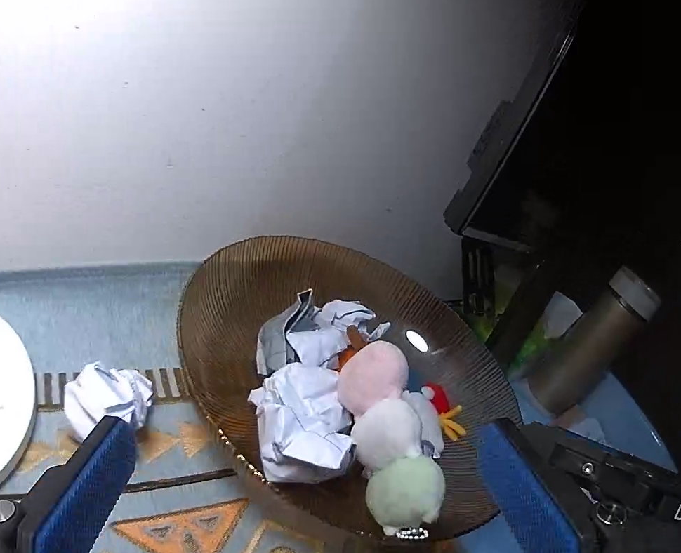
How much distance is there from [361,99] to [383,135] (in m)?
0.04

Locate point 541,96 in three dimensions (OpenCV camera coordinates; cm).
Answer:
(13.9, -12.3, 25.4)

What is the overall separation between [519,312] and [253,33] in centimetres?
35.4

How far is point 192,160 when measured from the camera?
11.14 inches

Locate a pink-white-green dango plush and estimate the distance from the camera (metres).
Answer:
(394, 427), 0.228 metres

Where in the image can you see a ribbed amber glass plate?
(236,287)

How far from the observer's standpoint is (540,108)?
0.26 meters

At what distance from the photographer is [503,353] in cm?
45.1

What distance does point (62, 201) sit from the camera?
24.6cm

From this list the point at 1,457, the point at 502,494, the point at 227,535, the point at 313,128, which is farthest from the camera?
the point at 313,128

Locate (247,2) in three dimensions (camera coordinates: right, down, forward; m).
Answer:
(-0.054, -0.174, 0.228)

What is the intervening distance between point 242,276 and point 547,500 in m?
0.29

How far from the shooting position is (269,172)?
324mm

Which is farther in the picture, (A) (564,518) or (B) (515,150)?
(B) (515,150)

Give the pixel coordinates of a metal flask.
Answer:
(596, 349)

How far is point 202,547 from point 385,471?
111 mm

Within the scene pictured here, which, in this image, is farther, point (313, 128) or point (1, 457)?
point (313, 128)

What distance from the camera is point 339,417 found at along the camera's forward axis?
0.26 meters

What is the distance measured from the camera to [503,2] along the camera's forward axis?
1.026ft

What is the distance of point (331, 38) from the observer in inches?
10.73
